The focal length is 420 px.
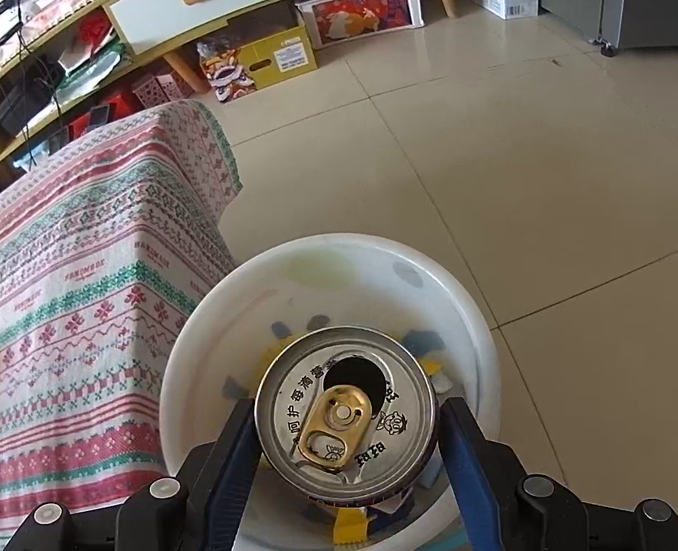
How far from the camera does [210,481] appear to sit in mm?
78

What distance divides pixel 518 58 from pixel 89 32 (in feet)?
3.699

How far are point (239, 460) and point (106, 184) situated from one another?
0.357m

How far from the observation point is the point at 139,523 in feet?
0.199

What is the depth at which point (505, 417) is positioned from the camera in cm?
45.0

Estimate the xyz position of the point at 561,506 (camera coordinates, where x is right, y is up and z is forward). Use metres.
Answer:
(0.043, -0.044, 0.063)

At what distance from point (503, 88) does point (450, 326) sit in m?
0.771

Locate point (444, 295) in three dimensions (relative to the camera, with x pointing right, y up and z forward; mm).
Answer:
(56, -10, 215)

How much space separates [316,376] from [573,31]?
4.180ft

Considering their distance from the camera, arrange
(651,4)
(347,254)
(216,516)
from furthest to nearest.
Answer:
(651,4) → (347,254) → (216,516)

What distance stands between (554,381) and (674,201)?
42.6 cm

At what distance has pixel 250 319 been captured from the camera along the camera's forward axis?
274 mm

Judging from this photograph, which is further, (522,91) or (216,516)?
(522,91)

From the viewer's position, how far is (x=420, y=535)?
0.152 m

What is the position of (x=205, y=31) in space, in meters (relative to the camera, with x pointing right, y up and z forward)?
(-0.341, 0.623, 0.893)

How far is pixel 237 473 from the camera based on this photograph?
89 mm

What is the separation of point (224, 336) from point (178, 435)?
0.241ft

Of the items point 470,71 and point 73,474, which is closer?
point 73,474

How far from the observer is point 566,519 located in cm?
6.0

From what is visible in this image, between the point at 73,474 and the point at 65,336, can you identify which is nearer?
the point at 73,474

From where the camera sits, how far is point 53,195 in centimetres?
36.4

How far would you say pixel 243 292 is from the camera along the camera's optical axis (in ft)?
0.850

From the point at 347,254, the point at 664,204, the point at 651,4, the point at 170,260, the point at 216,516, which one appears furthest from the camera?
the point at 651,4
